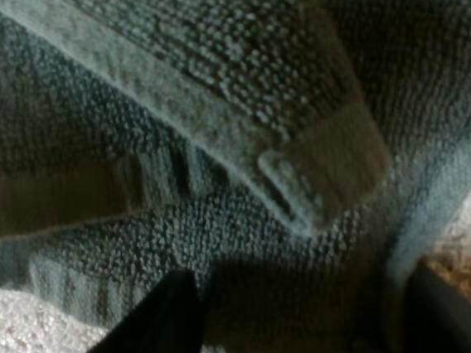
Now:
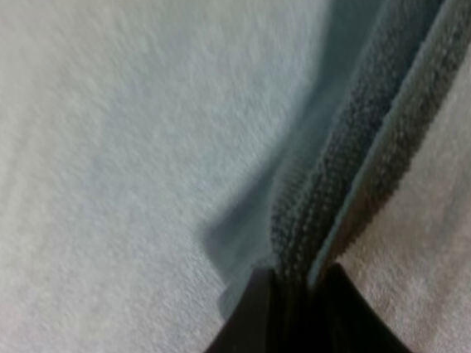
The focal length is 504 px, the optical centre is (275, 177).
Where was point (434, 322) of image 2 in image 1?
out of view
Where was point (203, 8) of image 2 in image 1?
out of view
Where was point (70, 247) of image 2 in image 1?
out of view
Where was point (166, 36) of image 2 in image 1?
out of view
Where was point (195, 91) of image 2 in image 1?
out of view
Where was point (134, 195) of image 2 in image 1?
out of view
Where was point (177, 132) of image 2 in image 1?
out of view
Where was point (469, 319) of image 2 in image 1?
out of view
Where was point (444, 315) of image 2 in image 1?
out of view
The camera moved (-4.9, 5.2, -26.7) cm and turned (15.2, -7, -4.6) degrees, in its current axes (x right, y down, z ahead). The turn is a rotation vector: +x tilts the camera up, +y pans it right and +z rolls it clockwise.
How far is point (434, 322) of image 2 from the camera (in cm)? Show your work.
In image 1: out of view, so can't triangulate
Depth ≈ 34.4 cm
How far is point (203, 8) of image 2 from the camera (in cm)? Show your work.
In image 1: out of view, so can't triangulate
Depth ≈ 40.9 cm
